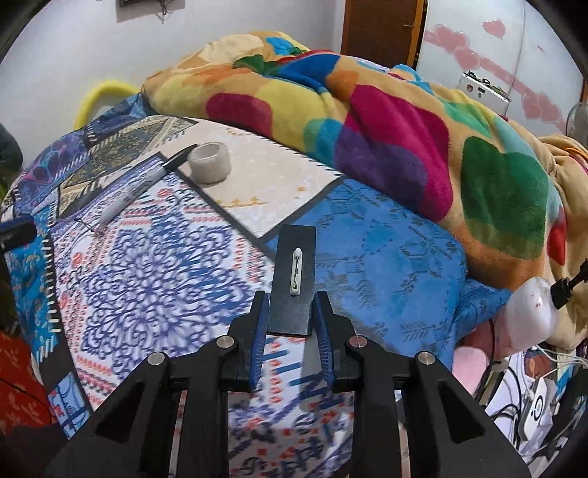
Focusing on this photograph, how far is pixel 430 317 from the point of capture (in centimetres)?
11.9

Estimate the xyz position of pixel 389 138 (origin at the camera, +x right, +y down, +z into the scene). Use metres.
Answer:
(0.111, -0.115, 0.209)

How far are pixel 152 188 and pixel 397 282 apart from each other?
22.5cm

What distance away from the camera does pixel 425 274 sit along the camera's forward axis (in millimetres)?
137

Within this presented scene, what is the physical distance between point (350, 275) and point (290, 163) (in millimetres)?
123

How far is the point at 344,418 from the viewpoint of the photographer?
0.09 m

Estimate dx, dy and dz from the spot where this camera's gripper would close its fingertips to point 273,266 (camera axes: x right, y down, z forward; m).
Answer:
(-0.009, -0.023, 0.012)

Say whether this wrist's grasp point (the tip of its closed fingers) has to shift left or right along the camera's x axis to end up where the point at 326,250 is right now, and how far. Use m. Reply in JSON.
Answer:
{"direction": "right", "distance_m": 0.025}

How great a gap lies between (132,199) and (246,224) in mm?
127

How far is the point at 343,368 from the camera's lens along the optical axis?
6.5cm

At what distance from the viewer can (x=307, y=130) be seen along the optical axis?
0.845 feet

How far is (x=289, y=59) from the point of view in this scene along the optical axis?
42.5 centimetres

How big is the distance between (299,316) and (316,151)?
0.21 m

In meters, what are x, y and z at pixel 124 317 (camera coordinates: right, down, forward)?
(-0.107, 0.049, 0.115)

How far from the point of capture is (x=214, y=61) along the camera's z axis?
1.316 ft

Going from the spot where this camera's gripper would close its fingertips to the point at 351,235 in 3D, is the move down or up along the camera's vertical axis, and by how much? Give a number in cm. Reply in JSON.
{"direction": "up", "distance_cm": 4.2}

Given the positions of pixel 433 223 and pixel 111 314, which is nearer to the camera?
pixel 111 314

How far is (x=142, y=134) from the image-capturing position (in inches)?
10.98

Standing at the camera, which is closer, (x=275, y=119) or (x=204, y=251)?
(x=204, y=251)

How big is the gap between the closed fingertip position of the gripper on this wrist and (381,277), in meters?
0.06

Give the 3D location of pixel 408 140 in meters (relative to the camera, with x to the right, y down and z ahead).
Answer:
(0.130, -0.111, 0.199)

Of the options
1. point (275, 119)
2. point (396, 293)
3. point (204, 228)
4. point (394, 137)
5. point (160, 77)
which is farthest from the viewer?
point (160, 77)

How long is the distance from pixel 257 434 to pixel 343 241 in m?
0.13

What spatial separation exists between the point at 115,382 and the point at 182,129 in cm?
30.7

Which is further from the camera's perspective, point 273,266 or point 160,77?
point 160,77

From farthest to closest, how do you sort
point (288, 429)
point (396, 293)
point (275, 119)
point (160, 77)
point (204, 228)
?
point (160, 77) → point (275, 119) → point (204, 228) → point (396, 293) → point (288, 429)

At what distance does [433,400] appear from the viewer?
0.04 meters
